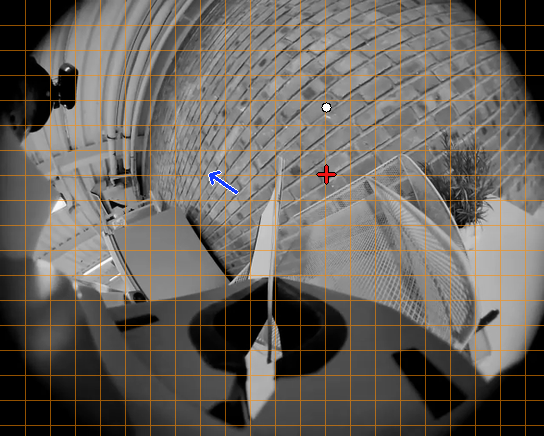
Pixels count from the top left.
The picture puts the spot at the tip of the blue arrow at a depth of 63.2 centimetres.
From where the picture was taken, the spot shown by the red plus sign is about 38.0 centimetres away.
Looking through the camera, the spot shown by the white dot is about 29.8 centimetres away.
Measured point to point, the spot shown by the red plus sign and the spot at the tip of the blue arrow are 56.7 centimetres apart.
